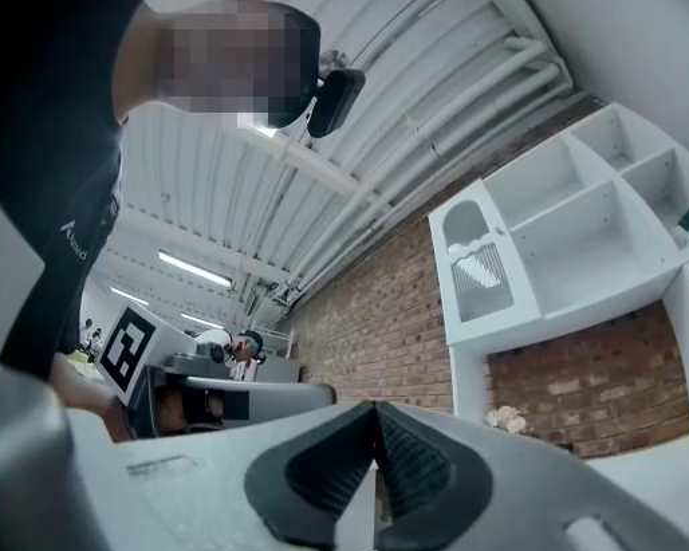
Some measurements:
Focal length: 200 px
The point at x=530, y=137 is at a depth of 884 millimetres.
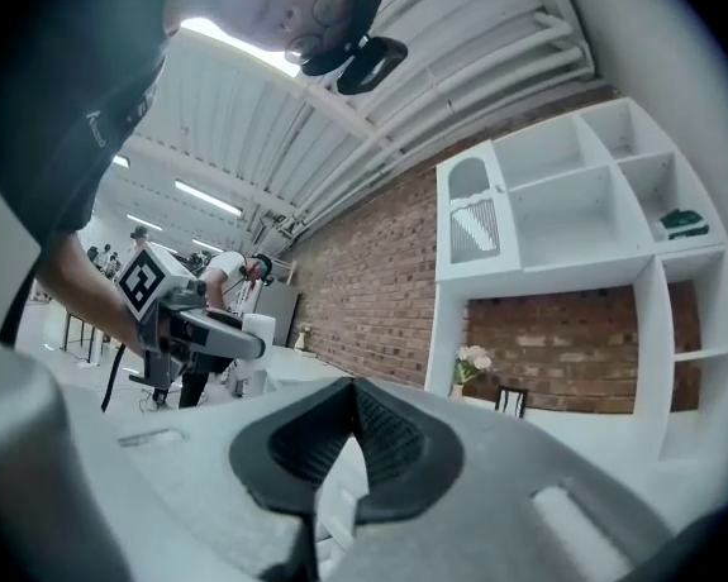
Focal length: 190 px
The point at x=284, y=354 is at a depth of 1600 millimetres.
